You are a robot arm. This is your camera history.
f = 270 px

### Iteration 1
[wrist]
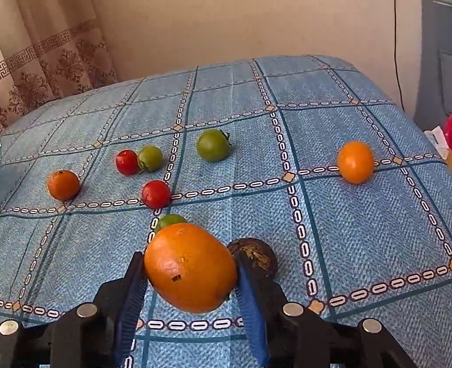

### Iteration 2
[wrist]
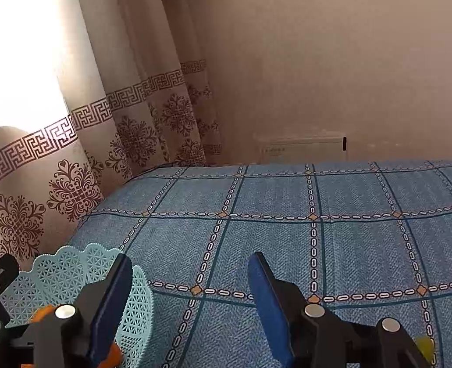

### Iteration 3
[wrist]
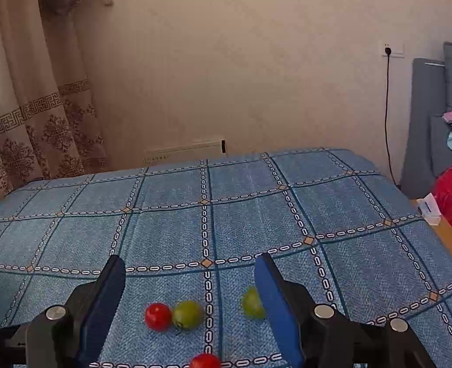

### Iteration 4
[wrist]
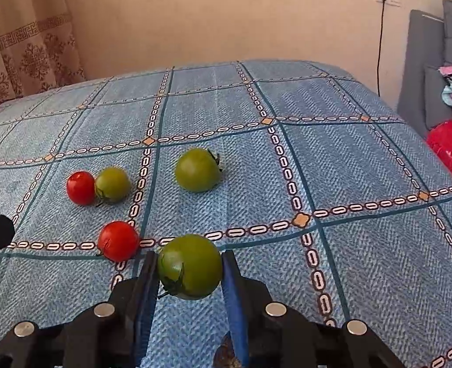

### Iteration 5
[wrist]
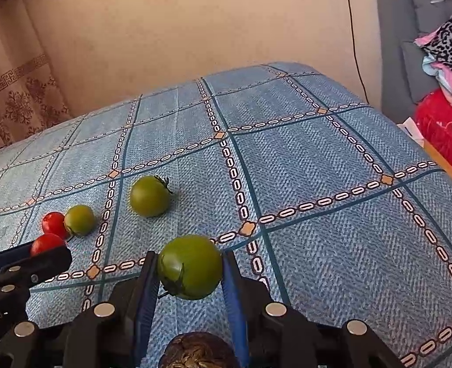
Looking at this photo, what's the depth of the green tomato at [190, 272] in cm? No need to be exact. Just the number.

10

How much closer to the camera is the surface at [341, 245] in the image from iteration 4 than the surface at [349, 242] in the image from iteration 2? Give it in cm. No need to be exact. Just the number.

14

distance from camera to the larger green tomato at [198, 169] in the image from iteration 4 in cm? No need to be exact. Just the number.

20

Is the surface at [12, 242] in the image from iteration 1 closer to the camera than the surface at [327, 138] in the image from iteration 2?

yes

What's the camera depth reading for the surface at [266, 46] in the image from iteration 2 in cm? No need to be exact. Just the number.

103

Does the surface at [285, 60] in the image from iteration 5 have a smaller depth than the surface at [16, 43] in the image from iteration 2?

no

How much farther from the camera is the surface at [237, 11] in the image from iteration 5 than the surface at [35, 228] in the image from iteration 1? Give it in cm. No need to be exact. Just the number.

79

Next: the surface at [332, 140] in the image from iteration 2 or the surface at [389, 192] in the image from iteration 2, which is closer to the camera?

surface at [389, 192] in the image from iteration 2

